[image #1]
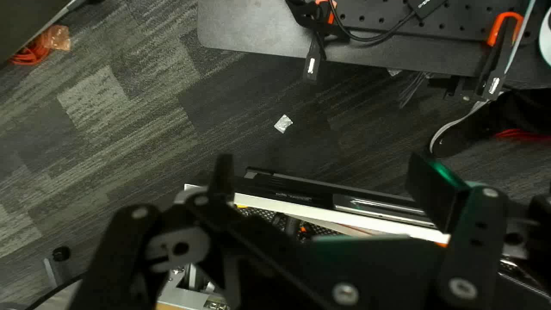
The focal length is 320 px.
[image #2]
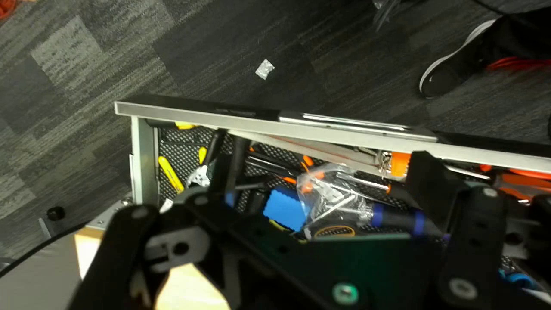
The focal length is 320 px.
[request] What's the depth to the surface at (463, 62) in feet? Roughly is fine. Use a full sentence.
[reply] The camera is separated from the surface at (463, 62) by 4 ft.
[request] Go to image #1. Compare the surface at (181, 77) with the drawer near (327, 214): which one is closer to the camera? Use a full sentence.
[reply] Of the surface at (181, 77) and the drawer near (327, 214), the lower depth value goes to the drawer near (327, 214).
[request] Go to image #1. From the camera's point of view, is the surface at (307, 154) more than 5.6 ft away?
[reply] Nope.
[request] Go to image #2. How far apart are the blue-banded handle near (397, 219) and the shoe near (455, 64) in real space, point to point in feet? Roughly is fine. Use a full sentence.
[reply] A string stretched from the blue-banded handle near (397, 219) to the shoe near (455, 64) would measure 3 ft.
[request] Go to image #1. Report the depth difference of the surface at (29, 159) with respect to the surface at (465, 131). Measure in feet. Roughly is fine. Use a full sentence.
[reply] Along the optical axis, the surface at (29, 159) is offset behind the surface at (465, 131) by 1 ft.
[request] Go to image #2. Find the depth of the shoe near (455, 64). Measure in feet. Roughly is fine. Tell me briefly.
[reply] The shoe near (455, 64) sits 4 ft from the camera.
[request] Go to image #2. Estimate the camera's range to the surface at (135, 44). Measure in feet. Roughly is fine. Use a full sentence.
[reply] The camera sees the surface at (135, 44) at a depth of 4 ft.
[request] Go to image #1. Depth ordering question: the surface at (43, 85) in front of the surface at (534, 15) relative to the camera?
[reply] Nope.
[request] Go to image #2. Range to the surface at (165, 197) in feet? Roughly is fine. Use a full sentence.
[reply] The surface at (165, 197) lies at roughly 2 ft from the camera.
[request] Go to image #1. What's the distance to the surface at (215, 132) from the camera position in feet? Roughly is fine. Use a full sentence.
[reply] In camera coordinates, the surface at (215, 132) has a depth of 4 ft.
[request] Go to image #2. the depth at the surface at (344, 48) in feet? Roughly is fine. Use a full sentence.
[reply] As far as I can tell, the surface at (344, 48) is 4 ft from the camera.
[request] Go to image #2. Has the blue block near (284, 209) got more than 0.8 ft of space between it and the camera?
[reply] Yep.
